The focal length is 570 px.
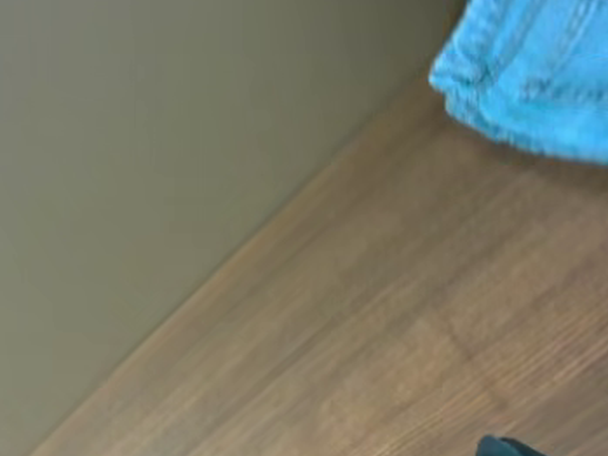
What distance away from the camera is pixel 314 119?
59.0 centimetres

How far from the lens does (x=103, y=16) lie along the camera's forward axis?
48.3 centimetres

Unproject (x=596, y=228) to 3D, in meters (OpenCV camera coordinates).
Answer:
(0.150, 0.001, 0.321)

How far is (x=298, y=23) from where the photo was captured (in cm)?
54.6

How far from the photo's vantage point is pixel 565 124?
0.353m

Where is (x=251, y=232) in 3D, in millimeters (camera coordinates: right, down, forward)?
(-59, 5, 617)

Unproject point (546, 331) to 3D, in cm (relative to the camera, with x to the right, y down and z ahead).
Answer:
(11.7, 5.1, 29.6)

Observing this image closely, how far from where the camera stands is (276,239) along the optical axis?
57.6 cm

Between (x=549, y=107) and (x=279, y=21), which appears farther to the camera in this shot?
(x=279, y=21)

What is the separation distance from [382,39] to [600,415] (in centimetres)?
42.4

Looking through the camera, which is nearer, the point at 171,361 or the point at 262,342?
the point at 262,342

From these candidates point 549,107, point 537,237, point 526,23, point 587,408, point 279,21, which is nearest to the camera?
point 587,408

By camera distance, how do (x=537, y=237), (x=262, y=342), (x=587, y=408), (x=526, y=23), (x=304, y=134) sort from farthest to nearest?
(x=304, y=134) → (x=262, y=342) → (x=526, y=23) → (x=537, y=237) → (x=587, y=408)

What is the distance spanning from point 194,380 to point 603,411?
13.15 inches

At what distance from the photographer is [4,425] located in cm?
61.0

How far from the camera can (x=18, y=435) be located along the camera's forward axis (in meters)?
0.622

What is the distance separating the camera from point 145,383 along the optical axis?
1.818 feet

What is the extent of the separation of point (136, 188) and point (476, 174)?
0.315 m

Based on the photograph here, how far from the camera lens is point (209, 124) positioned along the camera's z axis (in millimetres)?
554

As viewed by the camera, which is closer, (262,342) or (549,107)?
(549,107)

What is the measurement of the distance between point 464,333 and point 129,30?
37.8 cm

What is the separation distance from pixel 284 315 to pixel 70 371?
0.303m

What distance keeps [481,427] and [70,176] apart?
16.62 inches
